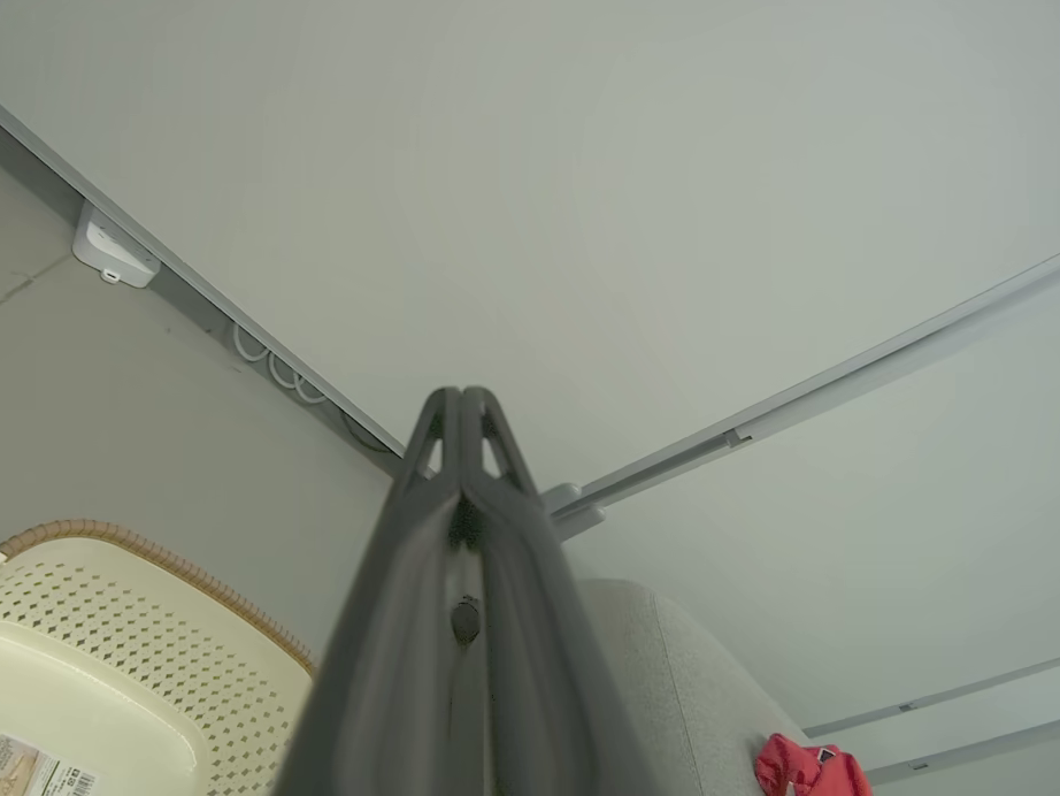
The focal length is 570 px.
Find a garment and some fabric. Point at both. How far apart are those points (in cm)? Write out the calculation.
Garment: pixel (822, 768), depth ≈ 51.9 cm
Fabric: pixel (704, 713), depth ≈ 55.6 cm
Difference across the image ≈ 10.9 cm
Depth difference = 55.6 − 51.9 = 3.7 cm
Straight-line distance = √(difference across the image² + depth difference²) = √(10.9² + 3.7²) = 11.5 cm
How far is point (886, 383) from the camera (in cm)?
77.4
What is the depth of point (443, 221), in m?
0.648
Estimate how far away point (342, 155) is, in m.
0.605
